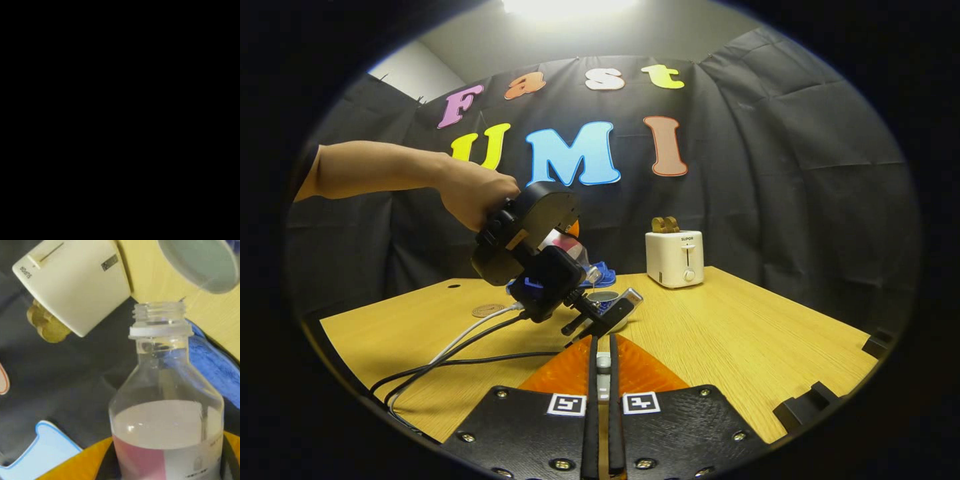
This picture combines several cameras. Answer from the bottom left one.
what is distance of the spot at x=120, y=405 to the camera ~11.1 centimetres
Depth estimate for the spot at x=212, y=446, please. ~9.9 centimetres
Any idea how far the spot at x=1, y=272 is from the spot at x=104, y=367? ~38.3 centimetres
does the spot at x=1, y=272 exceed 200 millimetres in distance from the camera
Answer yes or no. yes
